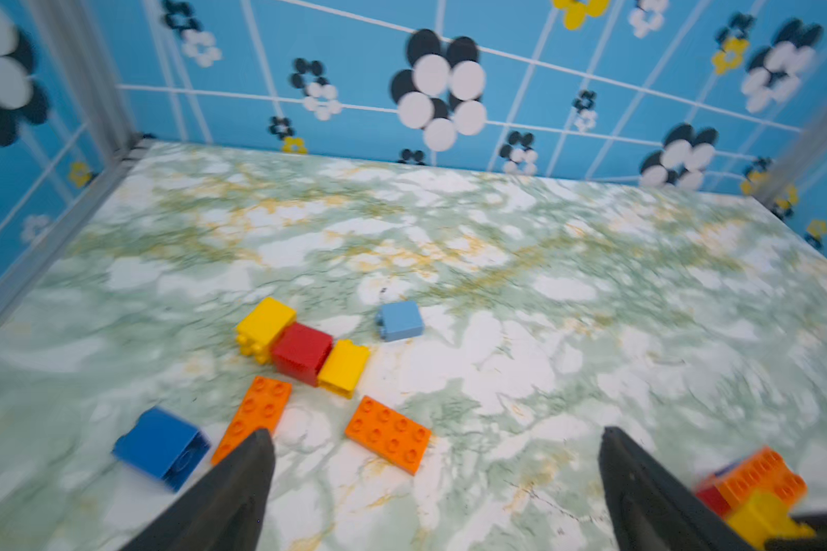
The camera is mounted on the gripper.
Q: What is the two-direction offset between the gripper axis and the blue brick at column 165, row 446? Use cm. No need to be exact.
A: left: 18 cm / down: 13 cm
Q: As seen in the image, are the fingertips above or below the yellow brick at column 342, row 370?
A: below
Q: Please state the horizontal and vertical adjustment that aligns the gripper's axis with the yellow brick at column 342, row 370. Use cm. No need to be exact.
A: left: 8 cm / down: 14 cm
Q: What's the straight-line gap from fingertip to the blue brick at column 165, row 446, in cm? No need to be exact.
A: 23 cm
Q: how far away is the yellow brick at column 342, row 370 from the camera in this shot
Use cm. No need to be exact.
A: 31 cm
